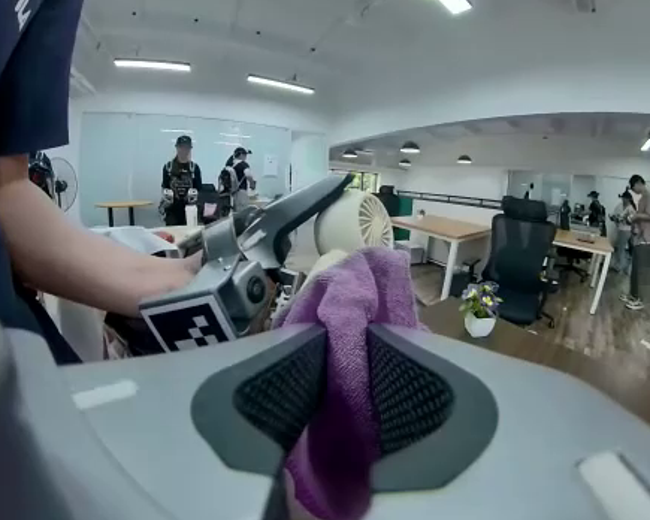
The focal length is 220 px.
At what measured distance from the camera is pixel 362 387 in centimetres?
10.4

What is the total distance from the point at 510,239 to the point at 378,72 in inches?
156.45

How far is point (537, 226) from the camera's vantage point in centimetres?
125.5

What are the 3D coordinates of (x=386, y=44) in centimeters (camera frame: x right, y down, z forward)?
(96.7, -361.3, 264.4)

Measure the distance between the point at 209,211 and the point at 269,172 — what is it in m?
1.692

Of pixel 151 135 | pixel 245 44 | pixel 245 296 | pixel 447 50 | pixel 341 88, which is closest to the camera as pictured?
pixel 245 296

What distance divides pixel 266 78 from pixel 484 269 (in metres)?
4.125

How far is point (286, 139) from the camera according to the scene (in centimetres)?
482.8

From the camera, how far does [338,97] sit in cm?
459.4

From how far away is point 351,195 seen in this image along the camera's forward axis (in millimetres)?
178

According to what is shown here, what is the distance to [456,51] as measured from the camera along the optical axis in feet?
6.496

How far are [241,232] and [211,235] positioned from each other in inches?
1.12

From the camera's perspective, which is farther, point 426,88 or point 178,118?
point 178,118

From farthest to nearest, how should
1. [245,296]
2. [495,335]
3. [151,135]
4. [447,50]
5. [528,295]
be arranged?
[151,135] > [447,50] > [528,295] > [495,335] > [245,296]

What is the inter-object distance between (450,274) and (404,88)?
3.191m

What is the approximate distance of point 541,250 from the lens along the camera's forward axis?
1.235 meters

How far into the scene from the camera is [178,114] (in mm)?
3628

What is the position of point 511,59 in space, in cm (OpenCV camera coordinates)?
(220.2, -229.2, 145.0)

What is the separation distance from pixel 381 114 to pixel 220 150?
3440 mm

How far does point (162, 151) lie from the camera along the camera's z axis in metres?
3.768

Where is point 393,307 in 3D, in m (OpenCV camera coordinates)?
(0.033, 0.024, 0.110)

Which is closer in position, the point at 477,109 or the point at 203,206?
the point at 477,109

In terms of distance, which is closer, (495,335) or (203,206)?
(495,335)
